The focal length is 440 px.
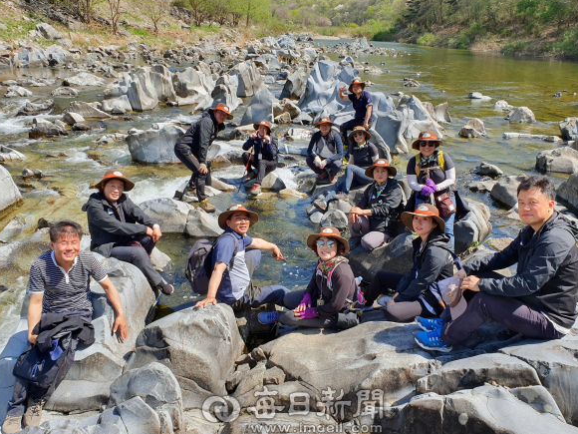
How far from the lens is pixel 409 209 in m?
6.29

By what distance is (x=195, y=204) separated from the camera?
29.9ft

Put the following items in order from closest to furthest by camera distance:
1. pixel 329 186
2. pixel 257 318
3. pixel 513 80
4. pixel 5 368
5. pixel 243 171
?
pixel 5 368
pixel 257 318
pixel 329 186
pixel 243 171
pixel 513 80

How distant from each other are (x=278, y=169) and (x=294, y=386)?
7.75 m

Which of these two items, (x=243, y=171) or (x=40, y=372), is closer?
(x=40, y=372)

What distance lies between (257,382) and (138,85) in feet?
50.4

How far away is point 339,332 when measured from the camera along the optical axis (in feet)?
15.5

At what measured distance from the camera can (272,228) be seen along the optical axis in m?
8.21

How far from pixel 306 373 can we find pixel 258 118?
12053mm

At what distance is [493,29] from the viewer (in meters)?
56.3

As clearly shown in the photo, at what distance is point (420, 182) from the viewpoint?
6.39 metres

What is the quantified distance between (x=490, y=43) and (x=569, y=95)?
36527mm

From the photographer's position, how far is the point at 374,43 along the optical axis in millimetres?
71183

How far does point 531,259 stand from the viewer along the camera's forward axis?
343 cm

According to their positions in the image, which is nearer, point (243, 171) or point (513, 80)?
point (243, 171)

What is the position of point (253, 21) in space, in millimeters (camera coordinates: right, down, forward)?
(-5630, -31120, 69669)

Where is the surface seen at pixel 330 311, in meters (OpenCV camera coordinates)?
(0.44, 1.02, 4.74)

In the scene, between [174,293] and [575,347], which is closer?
[575,347]

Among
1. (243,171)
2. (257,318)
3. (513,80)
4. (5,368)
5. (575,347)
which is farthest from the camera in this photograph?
(513,80)

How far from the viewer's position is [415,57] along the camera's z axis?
44.4m

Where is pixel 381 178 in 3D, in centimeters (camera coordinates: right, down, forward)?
(136, -57, 646)

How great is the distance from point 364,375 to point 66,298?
285 cm

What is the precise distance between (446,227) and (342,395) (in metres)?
3.23
